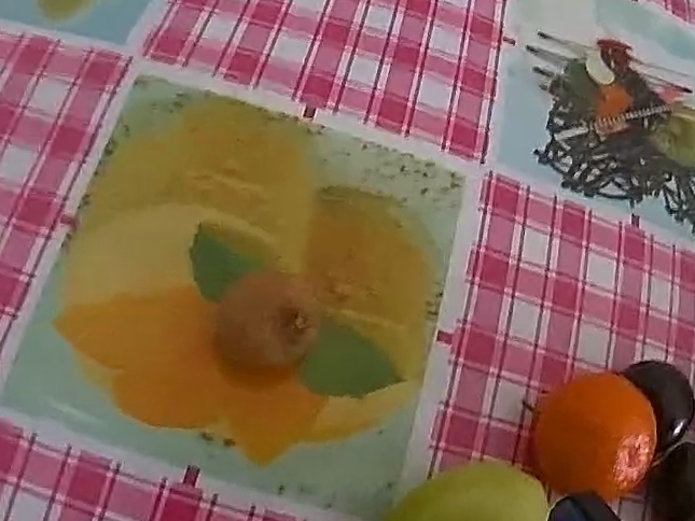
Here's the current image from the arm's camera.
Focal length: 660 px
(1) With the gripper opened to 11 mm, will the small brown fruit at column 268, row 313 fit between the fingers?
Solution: nope
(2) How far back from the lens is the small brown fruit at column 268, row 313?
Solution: 0.164 m
